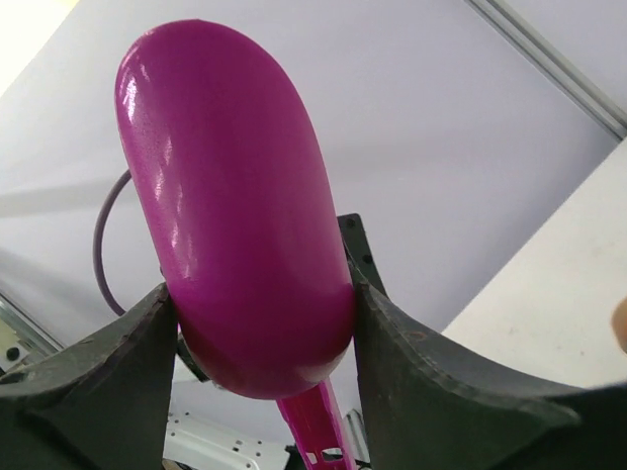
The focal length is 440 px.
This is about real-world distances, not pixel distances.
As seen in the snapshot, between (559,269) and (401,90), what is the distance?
1.349ft

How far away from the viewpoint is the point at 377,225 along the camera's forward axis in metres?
0.85

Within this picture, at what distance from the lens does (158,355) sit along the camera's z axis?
102 millimetres

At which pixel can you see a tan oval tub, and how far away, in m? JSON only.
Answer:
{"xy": [625, 316], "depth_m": 0.467}

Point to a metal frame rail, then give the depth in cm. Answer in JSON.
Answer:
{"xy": [542, 53], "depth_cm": 83.3}

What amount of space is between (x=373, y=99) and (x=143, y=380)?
81.3cm

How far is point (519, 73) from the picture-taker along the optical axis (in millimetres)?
852

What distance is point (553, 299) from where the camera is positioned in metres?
0.64

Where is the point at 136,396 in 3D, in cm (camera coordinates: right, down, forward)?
(-3.6, 3.2, 8.4)

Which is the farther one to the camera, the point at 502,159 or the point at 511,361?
the point at 502,159

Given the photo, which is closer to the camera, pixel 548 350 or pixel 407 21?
pixel 548 350

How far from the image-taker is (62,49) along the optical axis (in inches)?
30.41

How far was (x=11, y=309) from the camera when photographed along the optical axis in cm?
77.8

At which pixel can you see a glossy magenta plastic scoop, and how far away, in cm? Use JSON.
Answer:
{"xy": [233, 214], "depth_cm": 11.3}

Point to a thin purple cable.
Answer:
(98, 240)

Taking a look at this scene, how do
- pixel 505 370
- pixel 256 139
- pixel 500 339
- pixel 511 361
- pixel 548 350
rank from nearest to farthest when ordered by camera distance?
pixel 505 370, pixel 256 139, pixel 548 350, pixel 511 361, pixel 500 339

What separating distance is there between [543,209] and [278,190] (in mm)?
875

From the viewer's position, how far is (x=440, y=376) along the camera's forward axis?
0.07 m

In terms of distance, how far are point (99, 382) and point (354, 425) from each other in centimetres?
82.6

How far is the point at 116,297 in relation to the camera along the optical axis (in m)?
0.81

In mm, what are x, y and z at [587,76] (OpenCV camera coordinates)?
(488, -285, 828)
